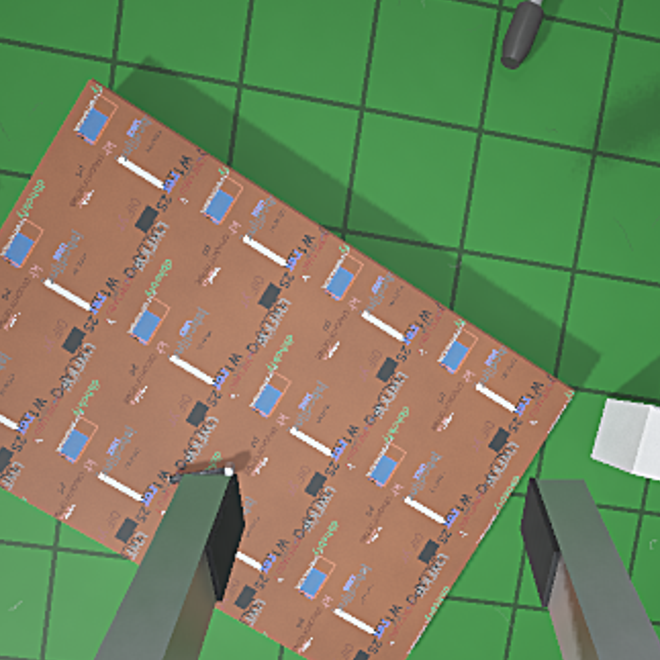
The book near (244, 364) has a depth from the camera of 23.2 centimeters.
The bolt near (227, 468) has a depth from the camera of 22.3 centimeters.
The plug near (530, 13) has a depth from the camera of 24.2 centimeters.
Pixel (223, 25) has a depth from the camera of 25.6 centimeters.
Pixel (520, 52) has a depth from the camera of 24.3 centimeters.
